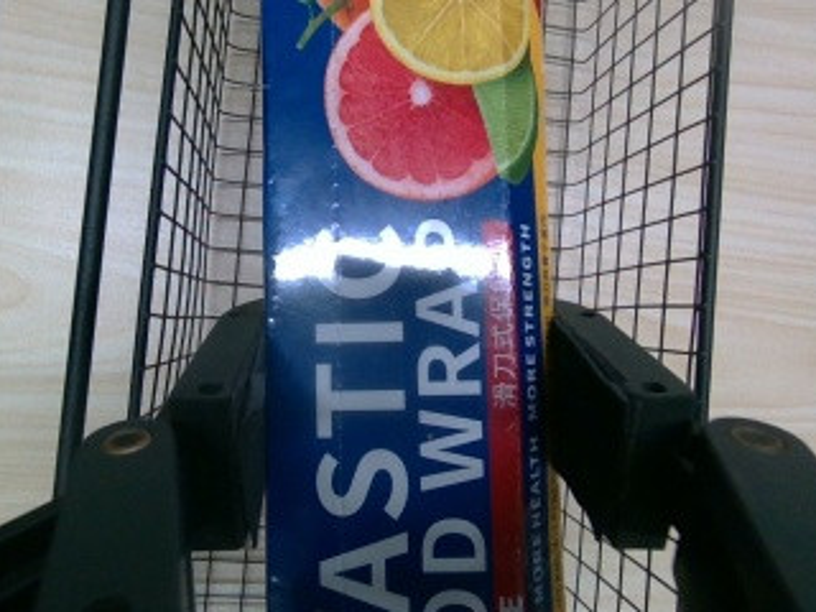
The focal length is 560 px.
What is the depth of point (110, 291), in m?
0.209
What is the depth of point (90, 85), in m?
0.210
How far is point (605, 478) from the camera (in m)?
0.075
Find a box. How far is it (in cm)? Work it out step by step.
Location: (409, 483)
Endpoints: (268, 307), (539, 304)
Size in the image = sqrt((539 - 268)^2 + (307 - 304)^2) = 271 px
Physical size: about 4.3 cm
Depth = focal length * physical size / size in the image = 560 * 4.3 / 271 = 8.9 cm
